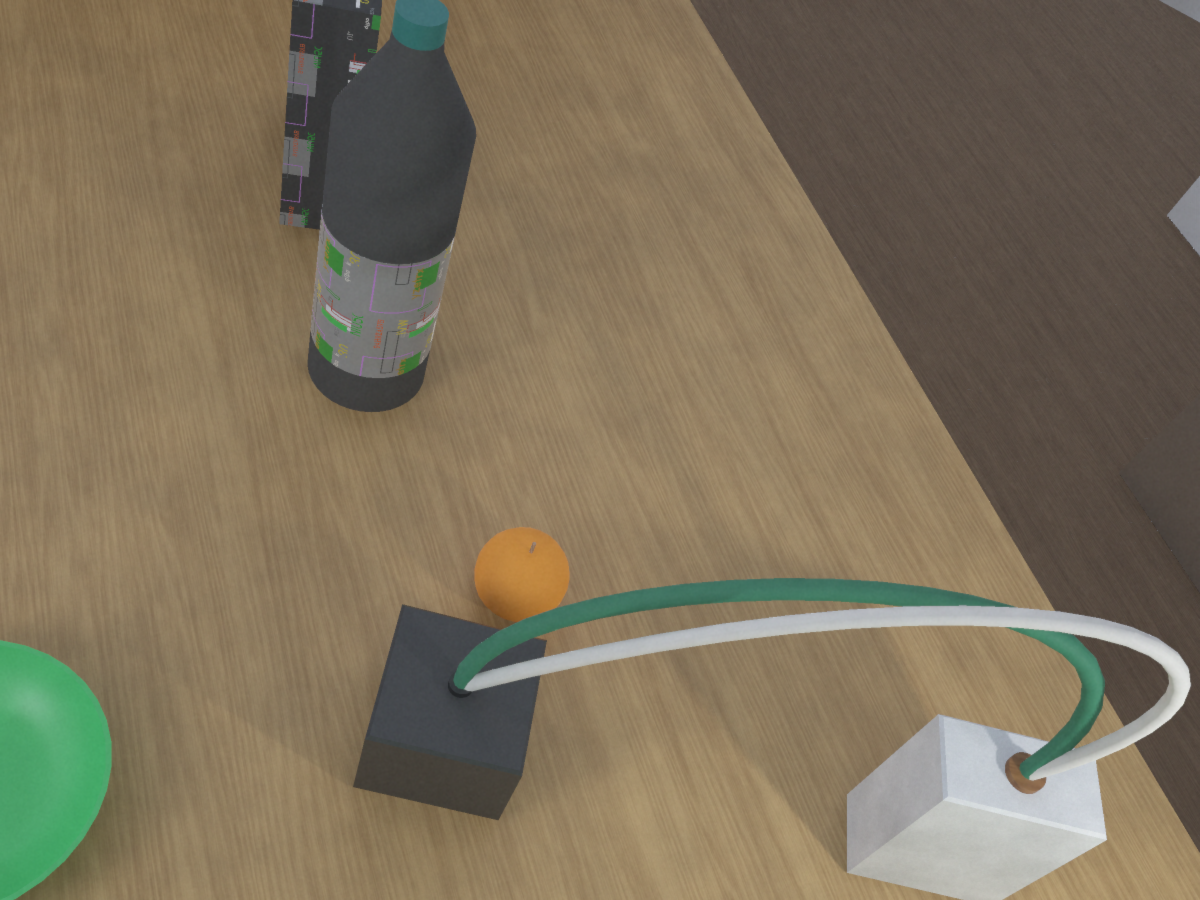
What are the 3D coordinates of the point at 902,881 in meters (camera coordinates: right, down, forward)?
(0.192, 0.274, 0.754)

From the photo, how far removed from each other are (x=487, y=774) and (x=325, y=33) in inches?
20.28

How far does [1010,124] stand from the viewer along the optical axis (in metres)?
2.962

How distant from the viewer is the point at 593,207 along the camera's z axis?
1.076 m

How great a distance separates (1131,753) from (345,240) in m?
0.666

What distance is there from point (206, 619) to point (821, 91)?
2425 millimetres

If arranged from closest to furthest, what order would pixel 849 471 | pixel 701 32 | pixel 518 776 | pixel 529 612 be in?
pixel 518 776 < pixel 529 612 < pixel 849 471 < pixel 701 32

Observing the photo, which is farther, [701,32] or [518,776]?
[701,32]

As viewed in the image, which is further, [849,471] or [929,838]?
[849,471]

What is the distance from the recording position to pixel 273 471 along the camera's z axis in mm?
825

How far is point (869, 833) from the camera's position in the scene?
0.738 metres

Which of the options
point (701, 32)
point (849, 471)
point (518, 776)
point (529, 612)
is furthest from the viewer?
point (701, 32)

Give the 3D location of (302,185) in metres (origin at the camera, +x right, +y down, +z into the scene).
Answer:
(-0.234, -0.208, 0.934)

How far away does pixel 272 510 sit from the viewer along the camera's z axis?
807 millimetres

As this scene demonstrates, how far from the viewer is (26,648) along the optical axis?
0.676 metres

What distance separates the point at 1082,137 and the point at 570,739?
2752mm

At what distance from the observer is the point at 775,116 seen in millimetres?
2723

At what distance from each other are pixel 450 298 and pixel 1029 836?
0.579 m

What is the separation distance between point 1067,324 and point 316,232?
78.71 inches

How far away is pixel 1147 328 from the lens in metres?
2.605

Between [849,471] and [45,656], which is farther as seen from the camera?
[849,471]

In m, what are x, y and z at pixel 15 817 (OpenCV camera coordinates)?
(-0.320, 0.201, 0.649)

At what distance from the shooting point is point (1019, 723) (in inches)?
33.83
